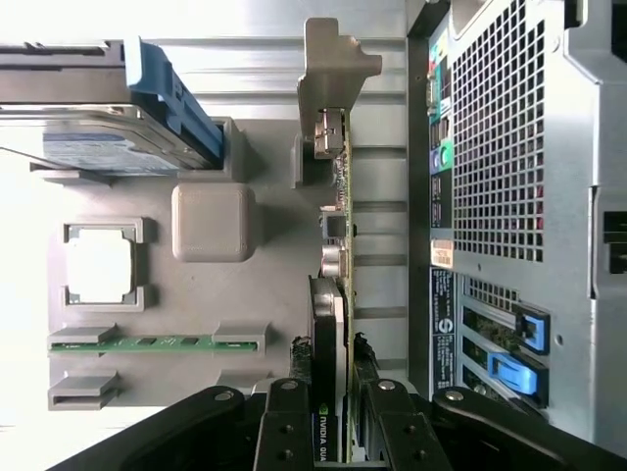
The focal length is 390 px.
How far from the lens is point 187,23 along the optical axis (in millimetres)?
279

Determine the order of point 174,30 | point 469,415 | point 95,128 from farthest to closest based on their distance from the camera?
point 174,30, point 95,128, point 469,415

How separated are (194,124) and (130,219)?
0.378 feet

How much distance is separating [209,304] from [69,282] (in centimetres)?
9.5

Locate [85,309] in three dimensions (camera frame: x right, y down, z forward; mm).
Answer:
(-157, 48, 265)

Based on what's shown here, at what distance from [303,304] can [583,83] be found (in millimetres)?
210

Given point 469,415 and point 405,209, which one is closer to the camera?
point 469,415

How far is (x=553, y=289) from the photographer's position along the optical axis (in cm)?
14.1

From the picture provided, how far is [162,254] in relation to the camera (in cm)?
27.8

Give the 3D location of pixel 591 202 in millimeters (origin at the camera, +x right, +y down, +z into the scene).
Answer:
(89, -12, 122)

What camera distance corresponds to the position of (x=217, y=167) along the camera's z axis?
240 mm

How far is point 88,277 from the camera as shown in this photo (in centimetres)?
26.0

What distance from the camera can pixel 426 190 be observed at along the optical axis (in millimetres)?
272

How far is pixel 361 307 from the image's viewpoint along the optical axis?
0.289 m

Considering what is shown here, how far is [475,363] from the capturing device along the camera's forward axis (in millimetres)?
254

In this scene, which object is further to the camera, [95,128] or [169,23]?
[169,23]

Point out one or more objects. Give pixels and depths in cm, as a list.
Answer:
- gpu (338, 294): 14.6 cm

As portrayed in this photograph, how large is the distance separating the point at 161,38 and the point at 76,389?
253mm
